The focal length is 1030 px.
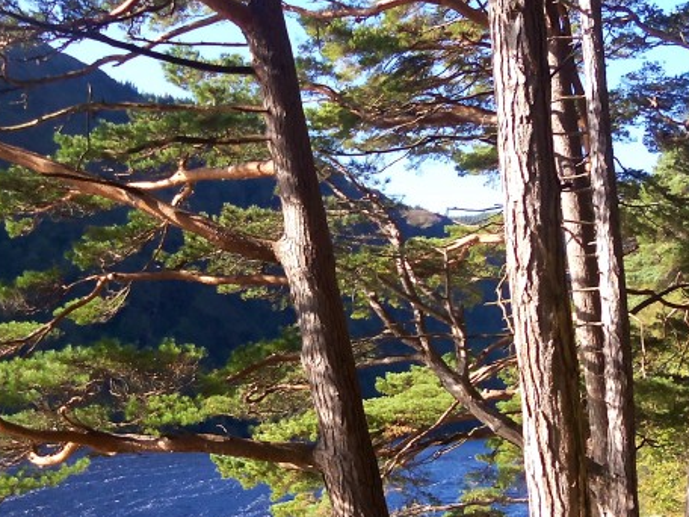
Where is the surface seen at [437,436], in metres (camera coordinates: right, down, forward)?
(0.92, 1.79, 10.54)

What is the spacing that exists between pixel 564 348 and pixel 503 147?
1.21m

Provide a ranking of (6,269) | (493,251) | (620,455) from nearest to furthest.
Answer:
(620,455) → (493,251) → (6,269)

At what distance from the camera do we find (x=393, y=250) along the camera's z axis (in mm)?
10280

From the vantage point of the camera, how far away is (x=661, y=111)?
11388 mm

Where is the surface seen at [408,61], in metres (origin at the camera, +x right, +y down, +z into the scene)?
(0.57, -1.81, 9.68)

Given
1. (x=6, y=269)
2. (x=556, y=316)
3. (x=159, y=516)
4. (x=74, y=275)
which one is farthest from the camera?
(x=6, y=269)

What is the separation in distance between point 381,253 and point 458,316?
98 centimetres

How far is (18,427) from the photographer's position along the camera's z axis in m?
7.28

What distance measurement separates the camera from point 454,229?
1113 cm

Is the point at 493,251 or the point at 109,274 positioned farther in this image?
the point at 493,251

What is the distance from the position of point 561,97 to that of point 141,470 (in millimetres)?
30449

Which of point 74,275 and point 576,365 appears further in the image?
point 74,275

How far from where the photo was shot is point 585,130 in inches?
356

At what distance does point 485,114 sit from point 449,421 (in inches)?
122

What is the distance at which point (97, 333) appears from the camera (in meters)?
42.7

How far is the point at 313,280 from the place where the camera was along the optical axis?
6.75 m

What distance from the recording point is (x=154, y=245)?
878cm

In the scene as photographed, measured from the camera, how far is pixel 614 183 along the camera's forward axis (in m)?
7.55

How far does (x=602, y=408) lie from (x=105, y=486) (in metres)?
26.2

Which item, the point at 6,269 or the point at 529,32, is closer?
the point at 529,32

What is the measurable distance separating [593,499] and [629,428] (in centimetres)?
65

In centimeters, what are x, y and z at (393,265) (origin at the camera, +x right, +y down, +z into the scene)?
(46, 7, 1020)
